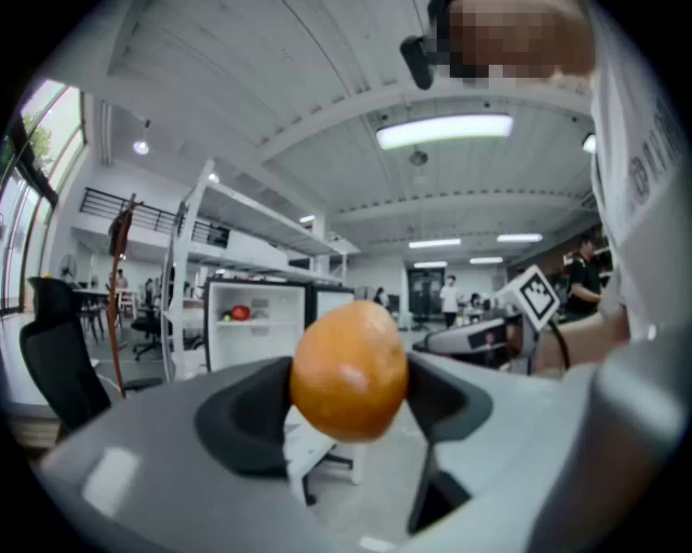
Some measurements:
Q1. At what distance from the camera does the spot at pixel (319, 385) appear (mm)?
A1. 66

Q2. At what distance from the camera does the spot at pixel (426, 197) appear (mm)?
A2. 2469

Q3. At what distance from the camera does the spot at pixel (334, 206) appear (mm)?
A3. 2960

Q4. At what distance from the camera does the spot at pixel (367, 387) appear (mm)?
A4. 64

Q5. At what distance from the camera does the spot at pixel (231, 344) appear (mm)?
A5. 673

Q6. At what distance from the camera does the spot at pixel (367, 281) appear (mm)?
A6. 5557

